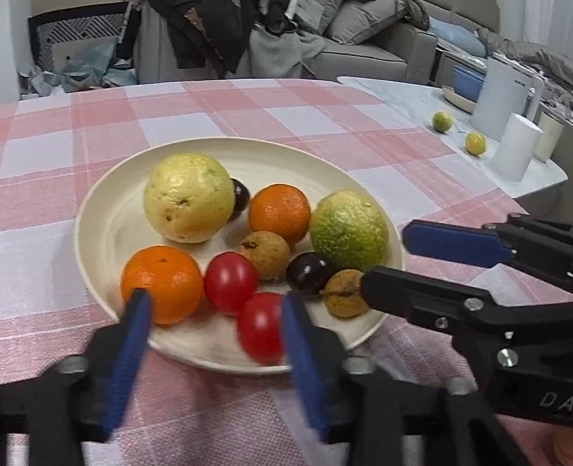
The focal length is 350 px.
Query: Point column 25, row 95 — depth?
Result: 0.957 meters.
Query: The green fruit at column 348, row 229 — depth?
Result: 0.187 meters.
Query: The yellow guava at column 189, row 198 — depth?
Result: 0.175 meters.
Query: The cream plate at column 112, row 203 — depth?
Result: 0.206 meters.
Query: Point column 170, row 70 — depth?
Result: 0.976 meters.
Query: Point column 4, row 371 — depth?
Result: 0.118 meters.
